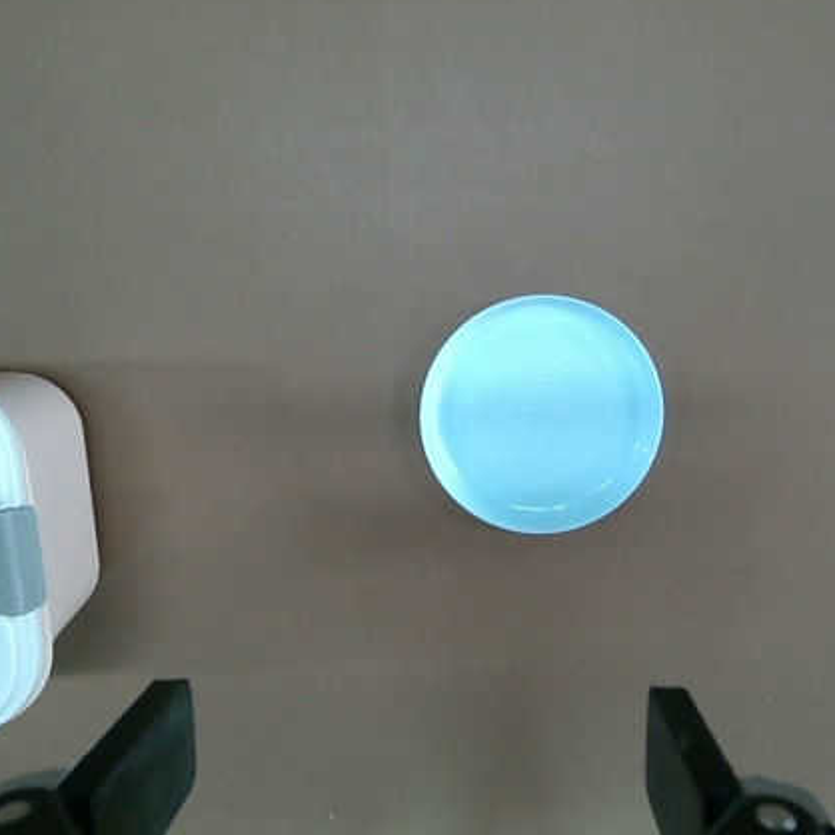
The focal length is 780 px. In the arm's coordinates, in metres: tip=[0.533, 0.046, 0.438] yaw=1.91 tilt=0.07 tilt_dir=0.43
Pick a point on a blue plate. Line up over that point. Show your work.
Blue plate: at (544, 414)
Where the gripper would land: (454, 398)
Offset right in the picture ≈ 0.068 m
Offset up in the picture ≈ -0.014 m
Picture right, in the arm's axes = (cos(yaw), sin(yaw)) = (cos(1.91), sin(1.91)) = (-0.333, 0.943)
Picture up, in the arm's axes = (-sin(yaw), cos(yaw)) = (-0.943, -0.333)
Move = offset right × picture right + offset up × picture up = 0.068 × (-0.333, 0.943) + (-0.014) × (-0.943, -0.333) = (-0.009, 0.069) m
Goal = tip + move = (0.533, 0.046) + (-0.009, 0.069) = (0.524, 0.115) m
Length of the move = √((-0.009)² + 0.069²) = 0.070 m
Lined up to begin with (within 0.02 m)? 0.070 ≥ 0.02, so no
